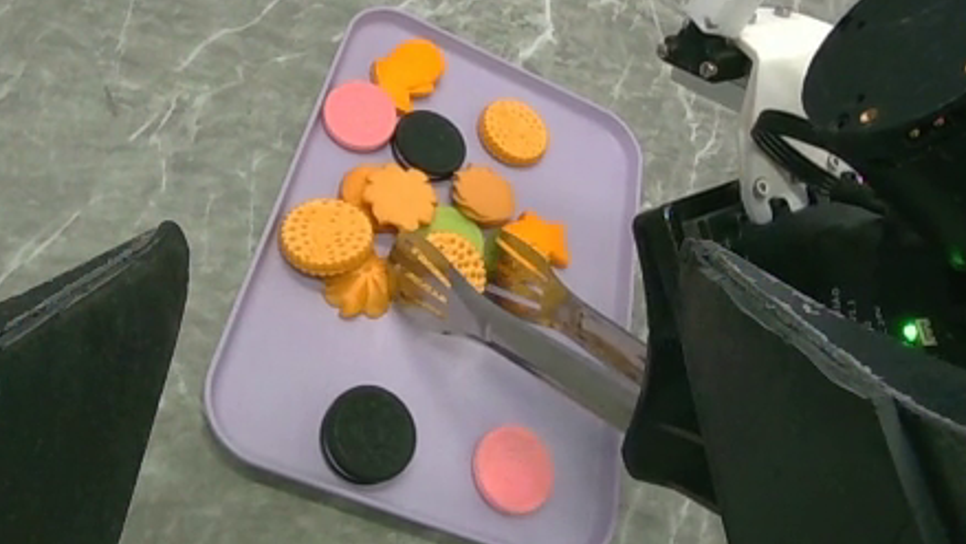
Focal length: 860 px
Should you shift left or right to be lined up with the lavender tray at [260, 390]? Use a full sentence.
Relative to my fingers, the lavender tray at [260, 390] is on my left.
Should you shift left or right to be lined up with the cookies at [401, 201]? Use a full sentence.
Relative to my fingers, the cookies at [401, 201] is on my left.
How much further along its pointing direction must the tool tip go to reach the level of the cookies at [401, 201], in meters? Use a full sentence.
In the pointing direction, the distance still to close between the jaws and the cookies at [401, 201] is 0.200 m.
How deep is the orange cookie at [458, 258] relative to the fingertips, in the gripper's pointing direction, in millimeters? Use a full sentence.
Along the gripper's pointing direction, the orange cookie at [458, 258] lies ahead of the fingertips by 175 mm.
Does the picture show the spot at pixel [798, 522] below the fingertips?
Yes.
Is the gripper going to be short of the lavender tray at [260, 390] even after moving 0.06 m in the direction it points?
yes
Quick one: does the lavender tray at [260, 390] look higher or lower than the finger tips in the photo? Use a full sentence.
In the photo, the lavender tray at [260, 390] appears lower than the finger tips.
